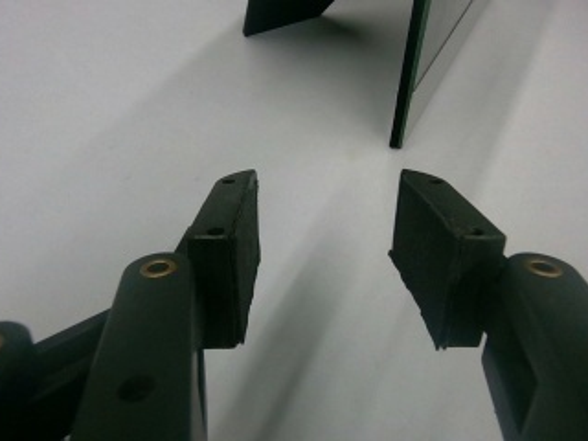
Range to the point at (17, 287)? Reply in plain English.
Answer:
Roughly 12.5 cm from the viewpoint.
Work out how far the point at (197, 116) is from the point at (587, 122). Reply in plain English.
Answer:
Roughly 20.0 cm in a straight line.
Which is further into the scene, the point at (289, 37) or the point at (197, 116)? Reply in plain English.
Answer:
the point at (289, 37)
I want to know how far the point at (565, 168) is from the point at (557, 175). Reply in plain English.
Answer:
Best guess: 0.8 cm.
